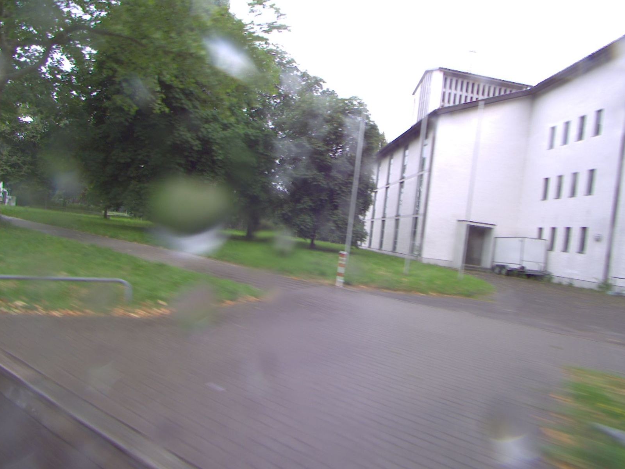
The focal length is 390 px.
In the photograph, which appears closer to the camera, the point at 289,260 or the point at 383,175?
the point at 289,260

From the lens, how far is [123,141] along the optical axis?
22.6m

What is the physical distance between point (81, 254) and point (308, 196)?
49.9 ft

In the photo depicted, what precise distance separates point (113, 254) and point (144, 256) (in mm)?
1394

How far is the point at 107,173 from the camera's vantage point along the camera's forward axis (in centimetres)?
2186

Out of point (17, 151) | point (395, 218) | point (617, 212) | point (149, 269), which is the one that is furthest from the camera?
point (17, 151)

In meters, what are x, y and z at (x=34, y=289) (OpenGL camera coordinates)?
(-4.50, -0.85, -6.45)

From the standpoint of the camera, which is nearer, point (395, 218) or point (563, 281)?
point (563, 281)

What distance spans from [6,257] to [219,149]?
12.9 metres

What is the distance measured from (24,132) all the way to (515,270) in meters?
47.9

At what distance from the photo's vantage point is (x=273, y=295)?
26.7 ft

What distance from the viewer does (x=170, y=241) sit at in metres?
17.7

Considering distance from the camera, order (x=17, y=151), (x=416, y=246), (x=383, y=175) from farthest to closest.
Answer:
1. (x=17, y=151)
2. (x=383, y=175)
3. (x=416, y=246)

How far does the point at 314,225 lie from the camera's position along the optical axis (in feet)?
77.5

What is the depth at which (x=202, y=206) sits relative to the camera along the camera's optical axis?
2163cm

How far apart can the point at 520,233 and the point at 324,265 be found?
1748 cm

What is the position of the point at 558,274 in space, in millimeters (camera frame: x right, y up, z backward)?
(13900, -2170, -21120)

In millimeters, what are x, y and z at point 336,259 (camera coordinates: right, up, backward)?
(1122, -1125, -17962)

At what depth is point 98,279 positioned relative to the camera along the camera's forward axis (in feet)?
24.0

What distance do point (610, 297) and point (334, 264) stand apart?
12.5m

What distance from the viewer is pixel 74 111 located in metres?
20.8

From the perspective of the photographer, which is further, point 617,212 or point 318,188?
point 318,188

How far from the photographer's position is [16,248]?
10.1m
